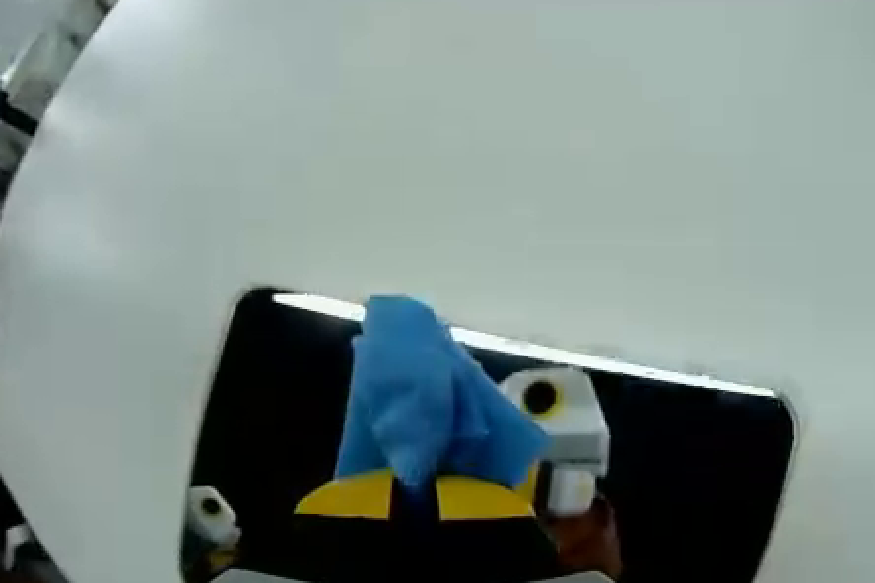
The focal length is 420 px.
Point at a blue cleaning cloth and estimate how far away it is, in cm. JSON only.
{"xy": [424, 416], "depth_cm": 10.3}
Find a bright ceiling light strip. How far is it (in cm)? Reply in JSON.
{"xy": [306, 302], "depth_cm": 16.3}
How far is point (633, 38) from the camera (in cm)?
14.8
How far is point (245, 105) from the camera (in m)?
0.219
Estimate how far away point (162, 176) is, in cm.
23.1
